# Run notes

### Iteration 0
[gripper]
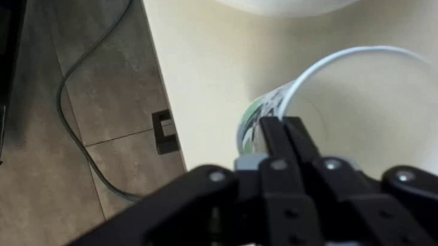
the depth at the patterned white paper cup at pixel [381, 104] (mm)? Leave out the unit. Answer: 227
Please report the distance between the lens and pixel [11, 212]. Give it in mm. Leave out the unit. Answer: 1155

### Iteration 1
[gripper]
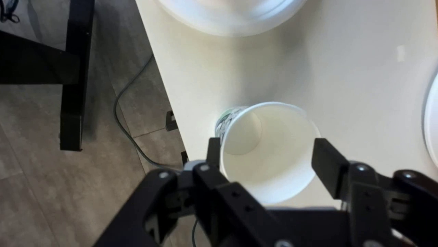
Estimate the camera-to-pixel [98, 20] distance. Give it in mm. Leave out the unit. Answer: 1020
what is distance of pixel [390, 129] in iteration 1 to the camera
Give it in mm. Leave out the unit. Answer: 356

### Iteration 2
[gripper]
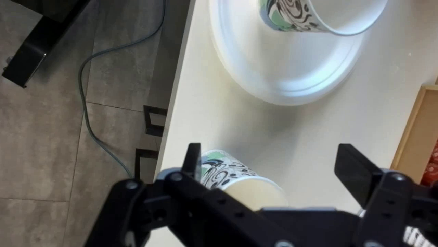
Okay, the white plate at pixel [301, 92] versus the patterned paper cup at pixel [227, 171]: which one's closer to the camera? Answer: patterned paper cup
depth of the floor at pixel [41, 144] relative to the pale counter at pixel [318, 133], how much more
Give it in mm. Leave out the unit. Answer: 670
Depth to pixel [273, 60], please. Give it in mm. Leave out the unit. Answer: 318
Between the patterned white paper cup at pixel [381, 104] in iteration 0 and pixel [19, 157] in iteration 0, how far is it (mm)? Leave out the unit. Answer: 1093
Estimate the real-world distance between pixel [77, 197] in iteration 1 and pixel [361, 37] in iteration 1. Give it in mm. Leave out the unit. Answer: 1229
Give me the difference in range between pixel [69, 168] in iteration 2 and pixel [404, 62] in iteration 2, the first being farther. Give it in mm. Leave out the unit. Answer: 714
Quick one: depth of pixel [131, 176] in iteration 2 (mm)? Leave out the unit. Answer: 1161
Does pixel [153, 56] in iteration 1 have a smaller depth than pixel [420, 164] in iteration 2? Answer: no
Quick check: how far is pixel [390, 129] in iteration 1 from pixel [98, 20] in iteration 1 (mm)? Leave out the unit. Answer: 1082
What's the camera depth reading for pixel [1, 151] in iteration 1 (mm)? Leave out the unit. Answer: 1028
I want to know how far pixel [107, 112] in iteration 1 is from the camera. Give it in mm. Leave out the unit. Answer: 1088
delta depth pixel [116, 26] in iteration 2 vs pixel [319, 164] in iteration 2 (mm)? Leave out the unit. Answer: 627
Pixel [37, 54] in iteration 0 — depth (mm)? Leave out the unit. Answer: 1092
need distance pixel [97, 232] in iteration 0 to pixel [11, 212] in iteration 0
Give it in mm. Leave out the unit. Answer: 1199
